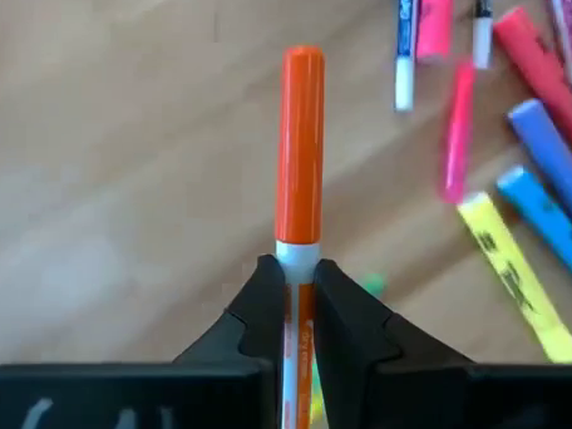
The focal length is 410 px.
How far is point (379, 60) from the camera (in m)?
0.239
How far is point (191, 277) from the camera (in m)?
0.235
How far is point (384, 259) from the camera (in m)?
0.247
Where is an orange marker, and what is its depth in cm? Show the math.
Position in the image: (300, 183)
Edge pixels: (277, 239), (319, 240)
Size in the image = sqrt((319 - 277)**2 + (240 - 239)**2) = 42 px
True size ~ 1.0 cm
Depth = focal length * true size / size in the image = 410 * 1.0 / 42 = 9.8 cm
